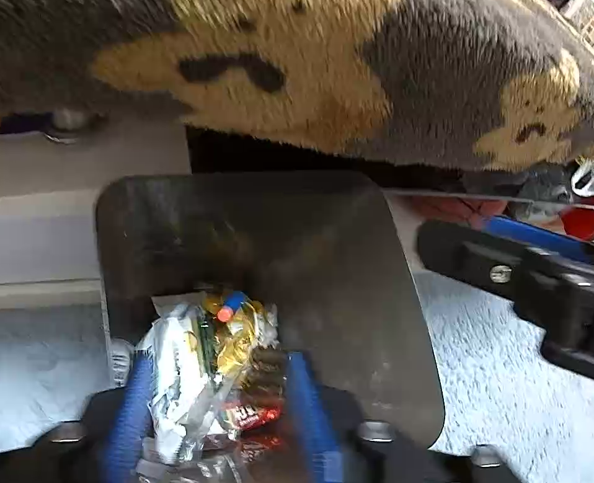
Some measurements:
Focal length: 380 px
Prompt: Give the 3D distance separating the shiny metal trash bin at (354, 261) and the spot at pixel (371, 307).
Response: Around 3.8cm, point to point.

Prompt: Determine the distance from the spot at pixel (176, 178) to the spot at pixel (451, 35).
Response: That's roughly 16.7cm.

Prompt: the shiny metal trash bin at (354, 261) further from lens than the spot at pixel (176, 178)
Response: yes

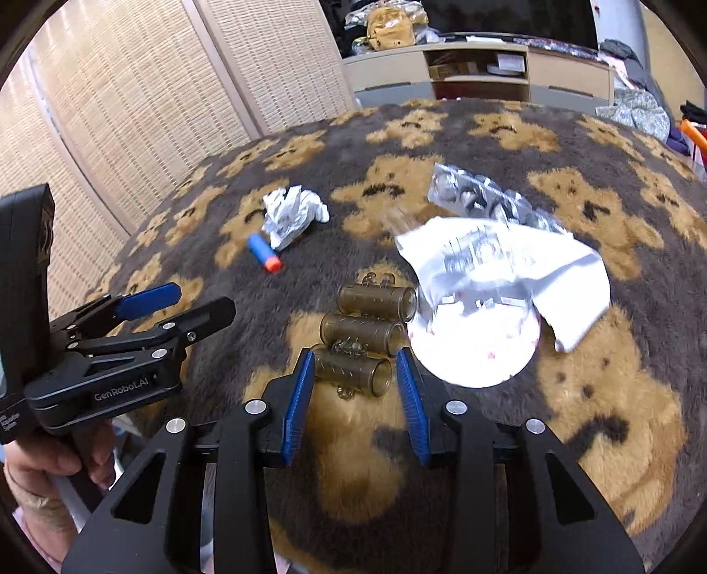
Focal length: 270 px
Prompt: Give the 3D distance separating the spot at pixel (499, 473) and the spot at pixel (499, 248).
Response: Around 9.9cm, point to point.

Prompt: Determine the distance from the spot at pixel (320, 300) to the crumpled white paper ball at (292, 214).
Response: That's roughly 7.2cm.

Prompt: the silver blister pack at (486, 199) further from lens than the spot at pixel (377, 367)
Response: yes

